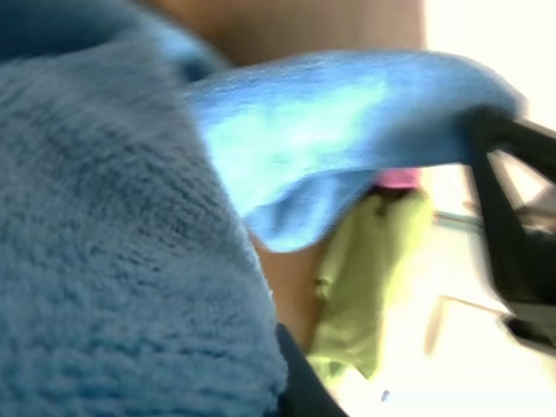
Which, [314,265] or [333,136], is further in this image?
[314,265]

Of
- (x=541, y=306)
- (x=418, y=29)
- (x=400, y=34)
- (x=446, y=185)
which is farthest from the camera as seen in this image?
(x=446, y=185)

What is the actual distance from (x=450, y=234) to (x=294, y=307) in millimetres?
2131

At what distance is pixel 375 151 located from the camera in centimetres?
17.7

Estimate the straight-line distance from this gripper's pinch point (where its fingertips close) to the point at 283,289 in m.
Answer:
0.266

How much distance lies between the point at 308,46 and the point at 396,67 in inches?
5.67

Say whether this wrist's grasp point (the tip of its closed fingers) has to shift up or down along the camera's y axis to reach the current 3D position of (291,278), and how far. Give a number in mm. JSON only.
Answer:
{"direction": "down", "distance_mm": 34}

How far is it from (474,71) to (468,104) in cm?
1.4

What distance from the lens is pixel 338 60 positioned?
0.152 metres

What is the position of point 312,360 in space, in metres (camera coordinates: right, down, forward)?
(0.041, 0.188, 0.469)

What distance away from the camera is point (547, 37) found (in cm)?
61.5

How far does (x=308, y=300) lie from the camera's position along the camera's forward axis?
441 mm

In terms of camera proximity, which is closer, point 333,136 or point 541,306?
point 541,306

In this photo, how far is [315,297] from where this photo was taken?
46.1 centimetres

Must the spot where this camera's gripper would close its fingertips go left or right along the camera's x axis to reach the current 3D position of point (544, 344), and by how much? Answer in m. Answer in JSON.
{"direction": "right", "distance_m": 0.104}

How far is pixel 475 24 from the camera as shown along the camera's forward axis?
622 millimetres

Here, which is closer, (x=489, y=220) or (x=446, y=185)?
(x=489, y=220)

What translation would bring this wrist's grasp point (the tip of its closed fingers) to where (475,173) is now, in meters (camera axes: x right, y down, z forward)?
(0.089, -0.048, 0.064)

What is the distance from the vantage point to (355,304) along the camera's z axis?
43.7 centimetres

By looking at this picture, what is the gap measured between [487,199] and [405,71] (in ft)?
0.199

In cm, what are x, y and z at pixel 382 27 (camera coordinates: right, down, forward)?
(12.6, -22.0, 46.7)

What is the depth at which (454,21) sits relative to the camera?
2.045 ft

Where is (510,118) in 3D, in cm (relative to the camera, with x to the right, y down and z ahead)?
(9.6, -3.7, 16.4)

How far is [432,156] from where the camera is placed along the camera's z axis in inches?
6.96

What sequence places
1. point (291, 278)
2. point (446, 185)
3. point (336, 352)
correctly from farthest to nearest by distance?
point (446, 185) > point (336, 352) > point (291, 278)

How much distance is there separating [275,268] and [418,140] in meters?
0.184

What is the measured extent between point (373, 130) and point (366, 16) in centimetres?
28.6
